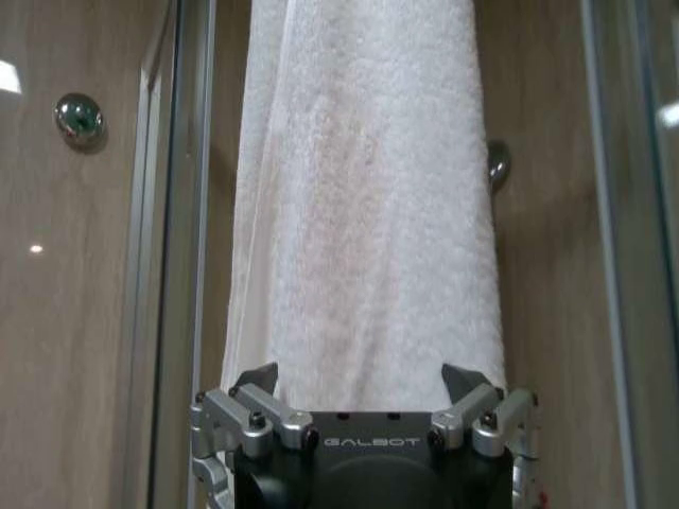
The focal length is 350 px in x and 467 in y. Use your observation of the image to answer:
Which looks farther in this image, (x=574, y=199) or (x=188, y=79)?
(x=574, y=199)

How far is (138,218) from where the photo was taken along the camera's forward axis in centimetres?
78.5

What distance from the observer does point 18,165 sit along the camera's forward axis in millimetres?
694

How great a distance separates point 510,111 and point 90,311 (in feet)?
3.58

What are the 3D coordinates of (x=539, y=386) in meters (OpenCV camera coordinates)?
(0.481, 0.237, 0.850)

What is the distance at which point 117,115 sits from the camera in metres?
0.80

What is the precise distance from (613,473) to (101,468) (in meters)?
1.08

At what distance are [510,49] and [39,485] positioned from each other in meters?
1.32

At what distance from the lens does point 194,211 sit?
0.48 meters

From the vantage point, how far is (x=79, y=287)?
731 millimetres

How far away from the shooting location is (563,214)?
32.51 inches

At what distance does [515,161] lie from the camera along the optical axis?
92.5 cm

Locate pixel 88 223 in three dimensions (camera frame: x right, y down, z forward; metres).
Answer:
(-0.562, -0.058, 0.750)

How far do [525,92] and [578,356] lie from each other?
0.52 metres

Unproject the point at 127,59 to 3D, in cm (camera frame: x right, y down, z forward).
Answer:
(-52.2, -35.8, 82.3)

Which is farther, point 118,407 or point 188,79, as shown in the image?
point 118,407

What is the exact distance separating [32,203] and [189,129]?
458mm

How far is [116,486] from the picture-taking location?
2.312ft

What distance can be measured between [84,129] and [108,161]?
64 mm

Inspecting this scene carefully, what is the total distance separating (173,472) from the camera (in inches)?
17.92

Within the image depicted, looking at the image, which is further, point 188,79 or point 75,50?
point 75,50
